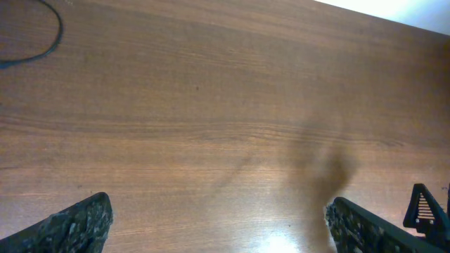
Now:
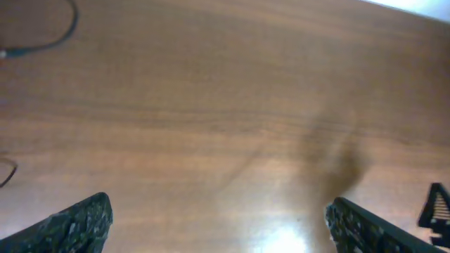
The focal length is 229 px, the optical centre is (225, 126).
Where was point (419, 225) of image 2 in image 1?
[404, 225]
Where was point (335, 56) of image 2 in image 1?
[320, 63]
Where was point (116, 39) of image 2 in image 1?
[103, 50]
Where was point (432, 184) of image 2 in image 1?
[415, 185]
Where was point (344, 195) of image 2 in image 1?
[333, 198]
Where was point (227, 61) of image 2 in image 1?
[215, 70]
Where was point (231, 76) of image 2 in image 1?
[219, 84]
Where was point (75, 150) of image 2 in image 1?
[62, 163]
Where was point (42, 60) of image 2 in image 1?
[27, 73]
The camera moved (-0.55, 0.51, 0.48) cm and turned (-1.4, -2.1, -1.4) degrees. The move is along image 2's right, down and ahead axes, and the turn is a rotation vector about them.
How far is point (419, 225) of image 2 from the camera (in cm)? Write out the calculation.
Match in image 1: (404, 225)
Lens distortion: small
Without the rotation = (404, 225) rotated by (1.4, 2.1, 1.4) degrees = (413, 226)
Shift in x = 413 - 419 = -6 px, too small to triangulate
Depth by eye ≈ 39.5 cm
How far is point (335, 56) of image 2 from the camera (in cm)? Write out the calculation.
Match in image 1: (320, 63)
Lens distortion: small
Without the rotation = (320, 63) rotated by (1.4, 2.1, 1.4) degrees = (332, 58)
Shift in x = 332 - 335 = -3 px, too small to triangulate
Depth by eye ≈ 59.9 cm
